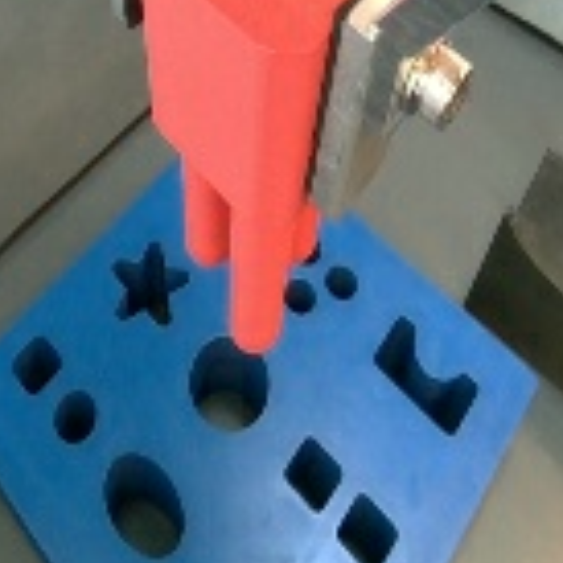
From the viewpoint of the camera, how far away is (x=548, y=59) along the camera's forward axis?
1.863ft

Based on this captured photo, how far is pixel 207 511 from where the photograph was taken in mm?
317

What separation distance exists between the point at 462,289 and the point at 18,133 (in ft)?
1.022

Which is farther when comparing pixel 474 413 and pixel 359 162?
pixel 474 413

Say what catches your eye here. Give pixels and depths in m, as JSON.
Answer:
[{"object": "blue block", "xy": [244, 499], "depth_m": 0.322}]

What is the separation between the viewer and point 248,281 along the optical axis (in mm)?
166

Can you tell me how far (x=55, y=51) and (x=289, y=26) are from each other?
1.202ft

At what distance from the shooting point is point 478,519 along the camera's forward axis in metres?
0.386

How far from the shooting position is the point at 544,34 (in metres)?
0.581

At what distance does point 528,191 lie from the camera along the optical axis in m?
0.475

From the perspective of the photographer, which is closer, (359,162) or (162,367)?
(359,162)

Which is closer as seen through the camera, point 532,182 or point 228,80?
point 228,80

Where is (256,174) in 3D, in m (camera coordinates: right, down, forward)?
(-0.005, -0.017, 0.134)

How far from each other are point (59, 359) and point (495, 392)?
0.774 feet

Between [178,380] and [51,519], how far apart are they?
8.3cm

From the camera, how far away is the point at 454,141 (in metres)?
0.513

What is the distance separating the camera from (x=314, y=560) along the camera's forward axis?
31.4cm

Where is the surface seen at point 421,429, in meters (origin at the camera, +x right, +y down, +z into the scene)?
(0.071, 0.056, 0.349)
